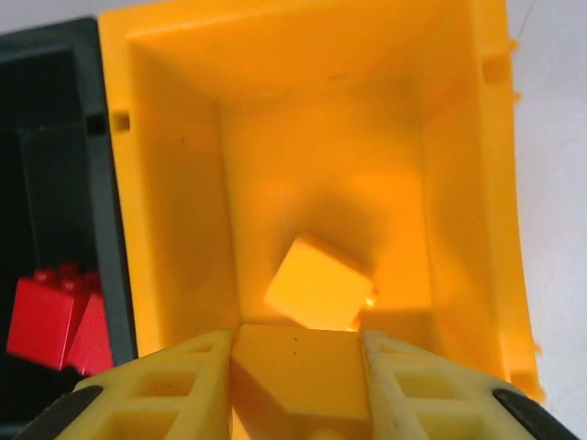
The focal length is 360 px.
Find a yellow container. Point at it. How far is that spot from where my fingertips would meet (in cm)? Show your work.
Where the fingertips would meet: at (296, 348), depth ≈ 9.4 cm
Yellow container: at (349, 123), depth ≈ 17.6 cm
Ahead = object depth − fingertip depth = 17.6 − 9.4 = 8.2 cm
Right of the fingertips ≈ 2.7 cm
Down from the fingertips ≈ -8.1 cm
Straight-line distance = √(ahead² + right² + down²) = √(8.2² + 2.7² + (-8.1)²) = 11.8 cm
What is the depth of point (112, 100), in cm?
11.4
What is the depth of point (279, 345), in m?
0.08
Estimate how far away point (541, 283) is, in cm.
17.1
